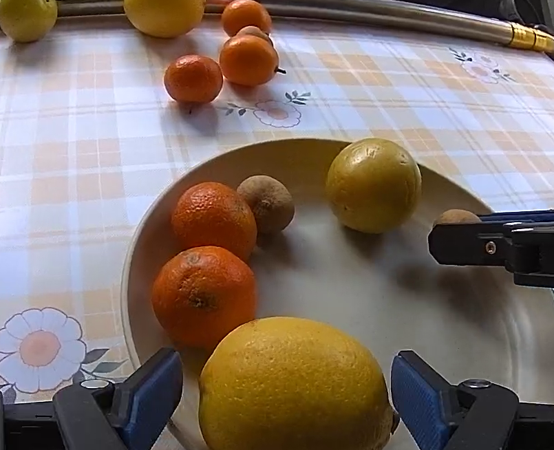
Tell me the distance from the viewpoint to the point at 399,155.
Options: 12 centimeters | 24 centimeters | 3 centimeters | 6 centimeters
24 centimeters
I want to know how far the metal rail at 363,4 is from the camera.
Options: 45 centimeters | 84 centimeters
45 centimeters
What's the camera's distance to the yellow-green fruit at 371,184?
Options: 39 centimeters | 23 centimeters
23 centimeters
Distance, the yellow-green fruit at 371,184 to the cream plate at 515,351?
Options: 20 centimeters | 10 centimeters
10 centimeters
